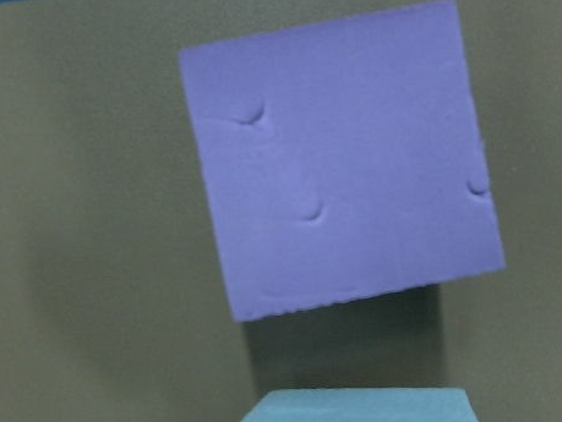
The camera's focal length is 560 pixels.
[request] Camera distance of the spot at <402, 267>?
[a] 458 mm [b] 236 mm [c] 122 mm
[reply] [c]
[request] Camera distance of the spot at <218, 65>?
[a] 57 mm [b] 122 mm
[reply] [b]
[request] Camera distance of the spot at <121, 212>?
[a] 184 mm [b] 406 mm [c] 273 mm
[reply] [a]
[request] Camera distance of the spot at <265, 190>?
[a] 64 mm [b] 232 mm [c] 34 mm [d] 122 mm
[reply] [d]
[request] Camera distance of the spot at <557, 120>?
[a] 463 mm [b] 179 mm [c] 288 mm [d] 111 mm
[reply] [b]
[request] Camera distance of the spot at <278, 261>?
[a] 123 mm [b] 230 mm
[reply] [a]
